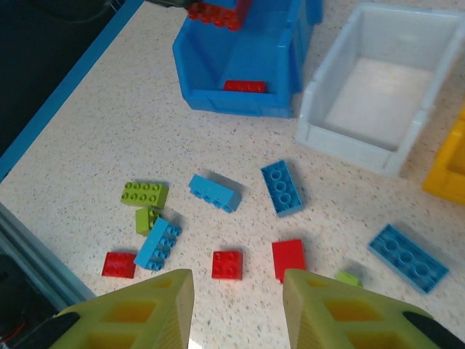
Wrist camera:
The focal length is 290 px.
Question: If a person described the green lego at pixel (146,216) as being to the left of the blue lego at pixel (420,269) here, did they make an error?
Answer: No.

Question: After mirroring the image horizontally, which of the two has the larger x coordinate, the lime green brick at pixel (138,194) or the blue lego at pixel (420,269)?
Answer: The lime green brick.

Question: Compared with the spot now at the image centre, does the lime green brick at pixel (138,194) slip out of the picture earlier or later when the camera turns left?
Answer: Later.

